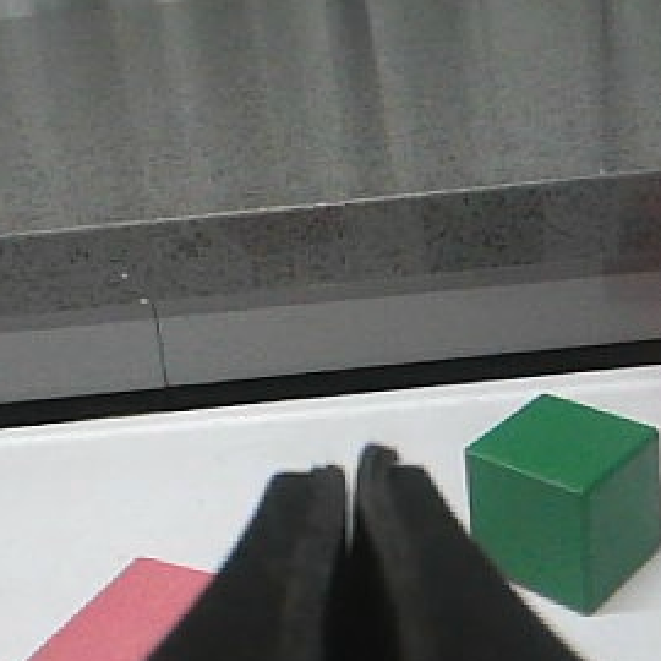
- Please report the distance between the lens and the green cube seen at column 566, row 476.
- ~16 inches.
